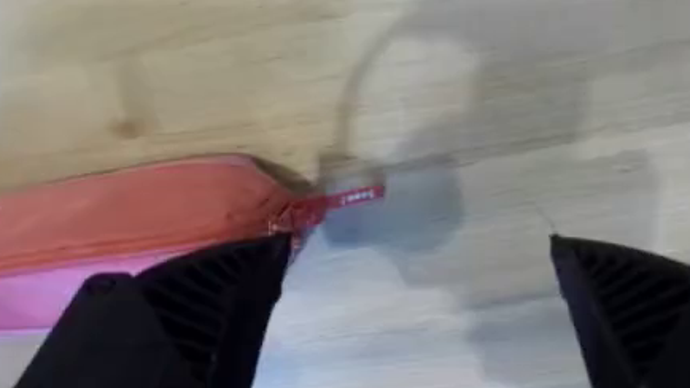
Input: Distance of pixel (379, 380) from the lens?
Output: Approximately 14.2 in
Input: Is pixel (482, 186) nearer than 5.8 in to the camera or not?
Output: No
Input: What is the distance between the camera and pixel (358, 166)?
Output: Approximately 13.3 in
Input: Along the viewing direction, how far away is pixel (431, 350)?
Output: Approximately 13.9 in
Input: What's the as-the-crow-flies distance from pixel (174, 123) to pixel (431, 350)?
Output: Approximately 8.0 in
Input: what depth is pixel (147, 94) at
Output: Approximately 13.8 in
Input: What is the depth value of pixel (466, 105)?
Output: Approximately 12.7 in
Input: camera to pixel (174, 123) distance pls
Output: Approximately 13.8 in
